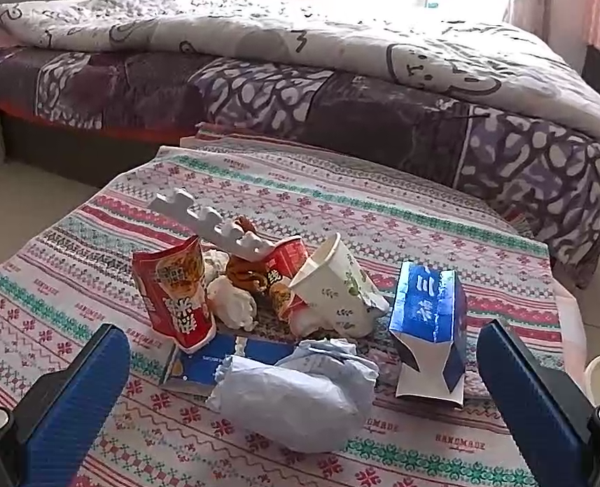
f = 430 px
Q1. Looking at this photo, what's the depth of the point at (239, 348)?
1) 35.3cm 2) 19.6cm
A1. 1)

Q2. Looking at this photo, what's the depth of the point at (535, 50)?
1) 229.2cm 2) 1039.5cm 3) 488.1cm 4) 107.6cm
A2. 4)

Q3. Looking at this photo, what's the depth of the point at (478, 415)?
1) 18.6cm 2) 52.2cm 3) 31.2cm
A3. 3)

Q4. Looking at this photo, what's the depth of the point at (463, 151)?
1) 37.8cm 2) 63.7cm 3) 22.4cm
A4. 2)

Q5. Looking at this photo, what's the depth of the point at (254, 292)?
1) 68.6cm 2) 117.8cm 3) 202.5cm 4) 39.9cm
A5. 4)

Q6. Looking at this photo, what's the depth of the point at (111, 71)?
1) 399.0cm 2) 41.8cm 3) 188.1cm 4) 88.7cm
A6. 4)

